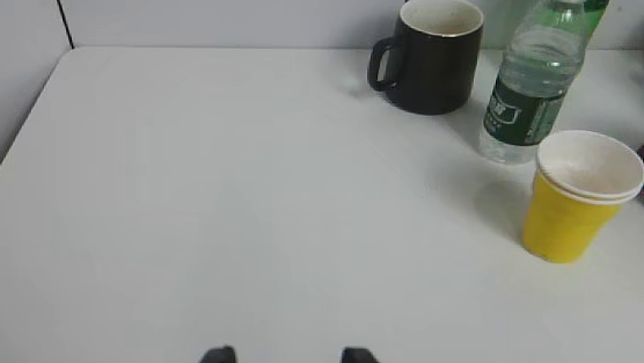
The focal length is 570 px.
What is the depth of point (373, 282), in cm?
43.7
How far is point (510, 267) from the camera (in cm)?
44.7
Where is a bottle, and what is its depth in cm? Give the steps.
Position in the image: (544, 53)
Edge pixels: (505, 51), (572, 83)
Apparent size = √((572 - 505)² + (83 - 51)²) = 74 px
True size ≈ 5.9 cm
Distance from the camera = focal length · true size / apparent size = 570 · 5.9 / 74 = 45.4 cm
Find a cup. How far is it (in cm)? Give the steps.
Position in the image: (431, 48)
Edge pixels: (377, 43), (476, 63)
Apparent size = √((476 - 377)² + (63 - 43)²) = 101 px
True size ≈ 10.1 cm
Distance from the camera = focal length · true size / apparent size = 570 · 10.1 / 101 = 57.0 cm
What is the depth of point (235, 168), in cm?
53.1
